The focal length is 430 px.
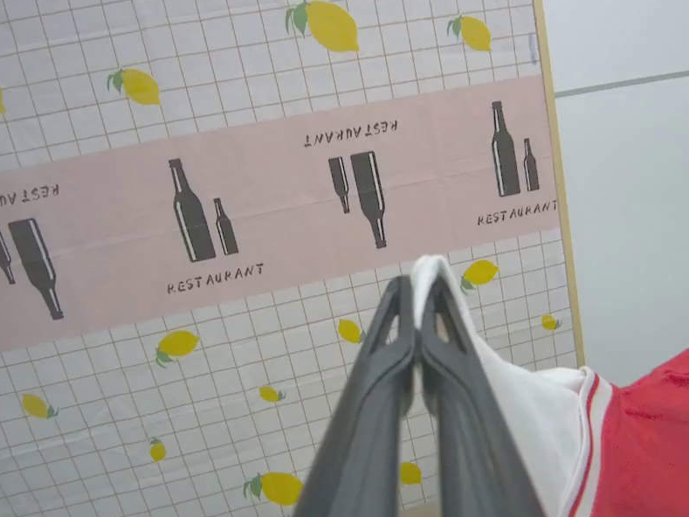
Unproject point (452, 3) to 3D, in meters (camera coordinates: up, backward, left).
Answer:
(0.461, -0.738, -0.194)

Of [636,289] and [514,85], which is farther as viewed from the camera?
[636,289]

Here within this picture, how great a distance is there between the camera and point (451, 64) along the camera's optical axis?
2.481 feet

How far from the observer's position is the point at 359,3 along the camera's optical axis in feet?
2.39

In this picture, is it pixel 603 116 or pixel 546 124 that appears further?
pixel 603 116

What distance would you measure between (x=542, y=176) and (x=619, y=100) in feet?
1.13

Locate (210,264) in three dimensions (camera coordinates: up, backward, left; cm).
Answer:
(-0.9, -78.7, 23.4)

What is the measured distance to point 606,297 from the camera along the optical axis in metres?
0.99

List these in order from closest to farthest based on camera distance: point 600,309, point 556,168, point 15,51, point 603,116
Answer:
point 15,51, point 556,168, point 603,116, point 600,309

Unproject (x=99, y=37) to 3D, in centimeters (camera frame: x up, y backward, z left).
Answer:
(34.6, -70.4, 38.1)

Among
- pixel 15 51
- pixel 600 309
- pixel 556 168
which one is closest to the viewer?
pixel 15 51

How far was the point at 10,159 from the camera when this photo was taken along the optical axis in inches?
28.74

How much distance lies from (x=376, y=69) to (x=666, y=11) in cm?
74.5

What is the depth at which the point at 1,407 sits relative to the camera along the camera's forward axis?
0.81 m

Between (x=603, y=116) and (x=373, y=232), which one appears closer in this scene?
(x=373, y=232)

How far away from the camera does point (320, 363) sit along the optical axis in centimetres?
83.1

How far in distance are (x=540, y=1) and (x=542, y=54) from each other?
0.311ft

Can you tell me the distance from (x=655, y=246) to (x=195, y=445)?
1149 mm

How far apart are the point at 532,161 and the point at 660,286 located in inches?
22.28

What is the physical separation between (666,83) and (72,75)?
1.22 metres

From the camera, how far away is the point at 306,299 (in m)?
0.81

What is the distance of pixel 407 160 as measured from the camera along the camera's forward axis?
30.69 inches

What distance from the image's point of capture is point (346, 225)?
0.79m
